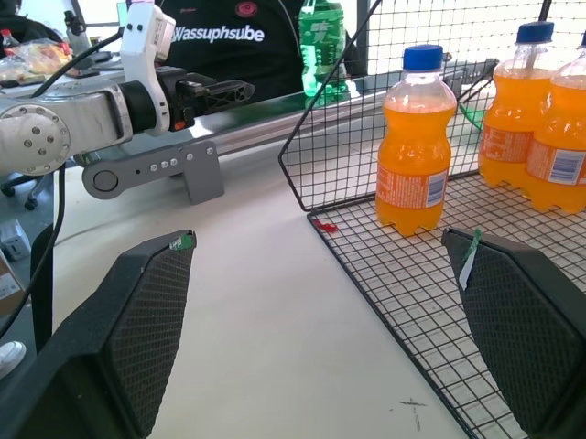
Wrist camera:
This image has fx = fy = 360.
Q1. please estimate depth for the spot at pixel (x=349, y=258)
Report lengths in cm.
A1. approximately 31.3 cm

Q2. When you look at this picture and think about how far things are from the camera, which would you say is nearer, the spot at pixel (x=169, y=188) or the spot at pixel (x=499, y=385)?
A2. the spot at pixel (x=499, y=385)

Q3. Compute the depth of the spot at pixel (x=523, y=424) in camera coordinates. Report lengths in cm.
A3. approximately 6.9 cm

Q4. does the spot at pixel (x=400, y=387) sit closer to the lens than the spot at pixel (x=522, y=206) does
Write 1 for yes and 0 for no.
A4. 1

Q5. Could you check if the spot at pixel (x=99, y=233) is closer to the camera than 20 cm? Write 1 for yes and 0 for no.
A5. 0

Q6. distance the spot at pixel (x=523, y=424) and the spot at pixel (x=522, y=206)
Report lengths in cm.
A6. approximately 34.5 cm

